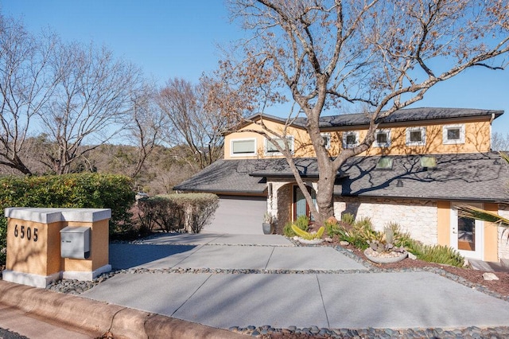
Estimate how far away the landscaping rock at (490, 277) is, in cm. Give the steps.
Endpoints: (482, 277), (498, 278)
Actual size ~ 27.6 cm
Size in the image = sqrt((498 - 482)**2 + (278 - 277)**2) = 16 px
Focal length ~ 290 px
Depth = focal length * actual size / size in the image = 290 * 27.6 / 16 = 500.2 cm
